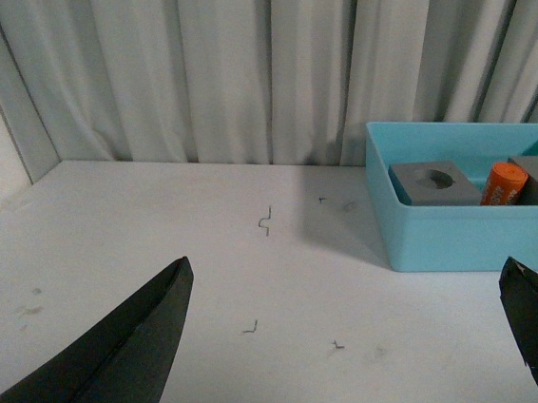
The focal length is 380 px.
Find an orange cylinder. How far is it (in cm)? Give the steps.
Pixel: (506, 182)
Edges: (487, 180), (520, 193)
Size in the image = √((520 − 487)² + (193 − 180)²) = 35 px
Physical size ≈ 4.3 cm
Distance from the camera = focal length × physical size ÷ size in the image = 380 × 4.3 ÷ 35 = 46.7 cm
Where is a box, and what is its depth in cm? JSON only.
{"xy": [428, 239], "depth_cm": 42.9}
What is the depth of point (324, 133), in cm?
65.3
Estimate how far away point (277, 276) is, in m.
0.46
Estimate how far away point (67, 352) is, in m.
0.07
